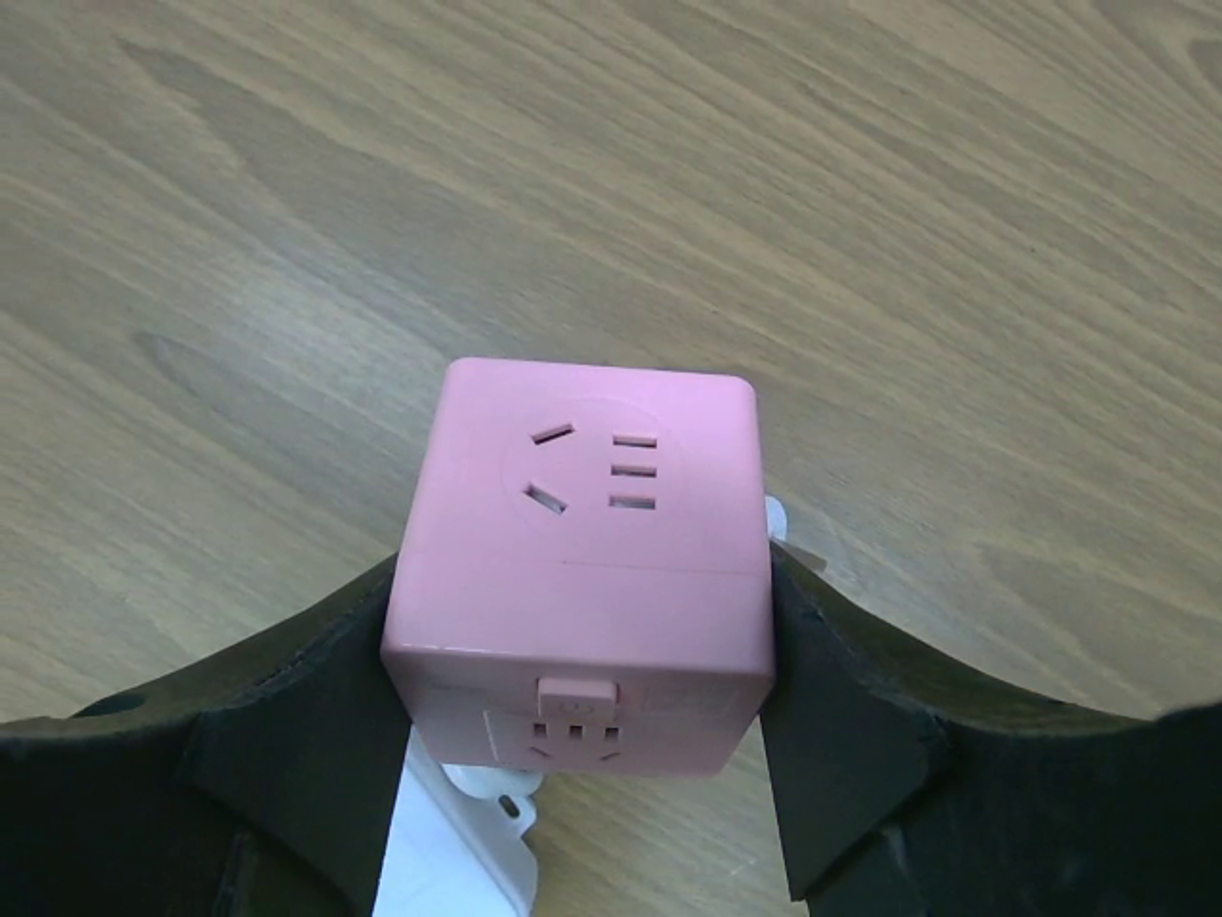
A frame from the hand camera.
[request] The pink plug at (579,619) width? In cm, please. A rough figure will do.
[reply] 6 centimetres
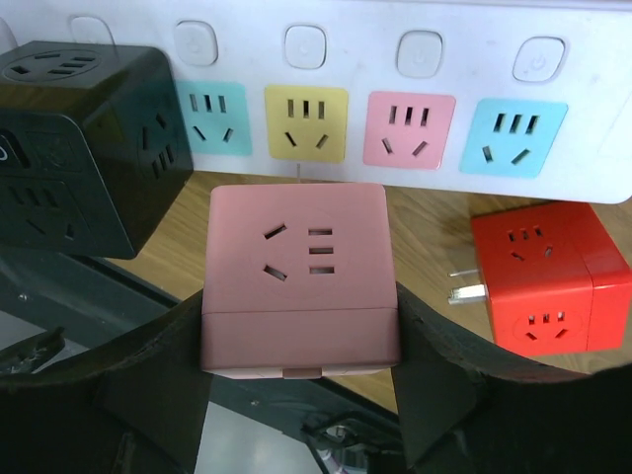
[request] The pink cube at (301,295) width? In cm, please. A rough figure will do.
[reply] 6 centimetres
